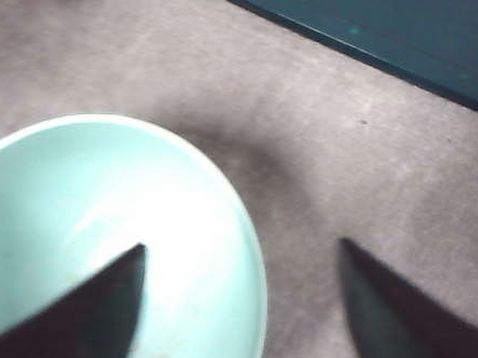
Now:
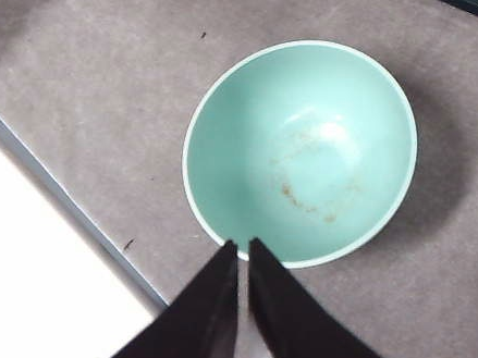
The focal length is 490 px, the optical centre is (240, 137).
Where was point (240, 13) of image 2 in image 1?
[6, 44]
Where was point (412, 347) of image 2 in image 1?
out of view
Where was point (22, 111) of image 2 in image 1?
out of view
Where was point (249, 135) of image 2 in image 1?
[28, 246]
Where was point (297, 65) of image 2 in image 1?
[86, 142]
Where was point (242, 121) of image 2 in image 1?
[10, 230]
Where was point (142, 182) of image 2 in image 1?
out of view
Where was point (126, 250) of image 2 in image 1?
out of view
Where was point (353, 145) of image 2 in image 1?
[184, 240]
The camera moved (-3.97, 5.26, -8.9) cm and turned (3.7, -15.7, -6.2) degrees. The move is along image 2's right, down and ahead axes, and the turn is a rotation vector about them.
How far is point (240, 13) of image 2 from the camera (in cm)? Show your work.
In image 1: (6, 44)
Lens distortion: small
With the camera's turn undone = (6, 44) rotated by (-3.7, 15.7, 6.2) degrees = (165, 67)
Disparity in x = 165 - 240 = -75 px
Pixels from centre = 165 - 240 = -75 px
Depth = (focal length * move right - pixels from centre * move ahead) / disparity = (490 * (-3.97) - (-75) * (-8.9)) / (-75) = (-1945.3 - 667.5) / (-75) = -2612.8 / (-75) = 34.8 cm
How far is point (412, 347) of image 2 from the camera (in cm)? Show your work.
In image 1: out of view, so can't triangulate
Depth ~ 24.5 cm
